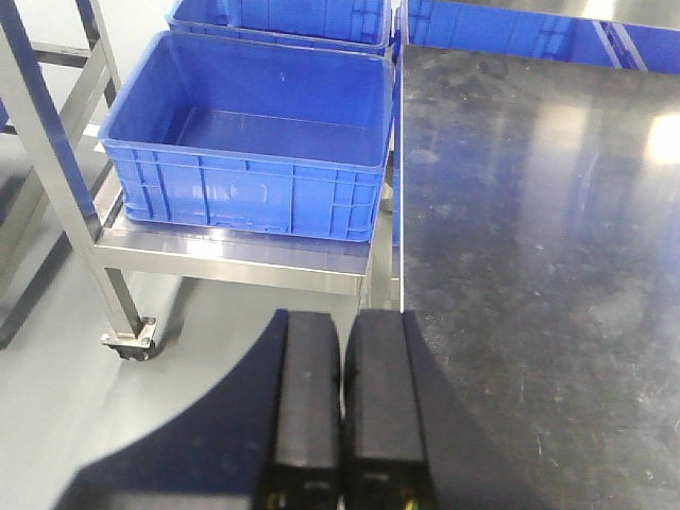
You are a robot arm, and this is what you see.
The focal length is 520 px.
Can you tell how far pixel (x=183, y=58) is from the camera? Tell me briefly. Answer: Depth: 99.5 cm.
Could you figure out which of pixel (x=35, y=197) and the blue box near (x=251, y=158) is farther away? Tell me briefly. Answer: Pixel (x=35, y=197) is further.
hey which is further back, the low cart near (x=213, y=261) or pixel (x=58, y=329)
Tell me briefly. Answer: That would be pixel (x=58, y=329).
Please report the distance between the lens and pixel (x=418, y=470). Tell me briefly. Answer: Pixel (x=418, y=470) sits about 7.5 cm away.
